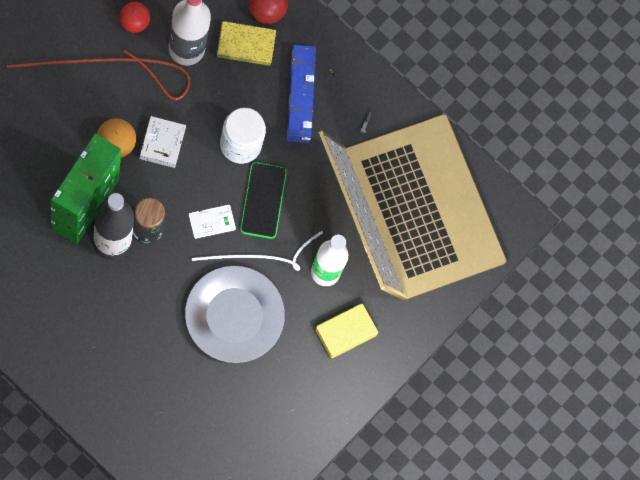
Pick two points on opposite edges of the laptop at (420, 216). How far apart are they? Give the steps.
Real size ≈ 33.9 cm
Opposite edges: (387, 133), (448, 284)
Apparent size = √((448 - 387)² + (284 - 133)²) = 163 px
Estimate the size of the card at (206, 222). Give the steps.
Real size ≈ 8.3 cm
Opposite edges: (192, 225), (232, 217)
Apparent size = √((232 - 192)² + (225 - 217)²) = 41 px
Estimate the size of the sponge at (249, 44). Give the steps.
Real size ≈ 11.3 cm
Opposite edges: (219, 39), (273, 48)
Apparent size = √((273 - 219)² + (48 - 39)²) = 55 px
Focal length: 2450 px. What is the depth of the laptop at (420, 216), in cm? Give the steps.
Distance = focal length · real size / apparent size = 2450 · 33.9 / 163 = 509.5 cm
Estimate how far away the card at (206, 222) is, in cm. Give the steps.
Distance = focal length · real size / apparent size = 2450 · 8.3 / 41 = 496.0 cm
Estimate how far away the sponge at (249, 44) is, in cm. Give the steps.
Distance = focal length · real size / apparent size = 2450 · 11.3 / 55 = 503.4 cm
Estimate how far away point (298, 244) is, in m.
4.960
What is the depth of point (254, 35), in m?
5.038
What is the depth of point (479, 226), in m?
4.998
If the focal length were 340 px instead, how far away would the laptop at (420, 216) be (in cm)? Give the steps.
Distance = focal length · real size / apparent size = 340 · 33.9 / 163 = 70.7 cm
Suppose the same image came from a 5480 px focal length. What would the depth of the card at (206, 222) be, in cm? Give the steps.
Distance = focal length · real size / apparent size = 5480 · 8.3 / 41 = 1109.4 cm
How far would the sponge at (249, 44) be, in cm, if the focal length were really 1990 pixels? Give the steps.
Distance = focal length · real size / apparent size = 1990 · 11.3 / 55 = 408.9 cm
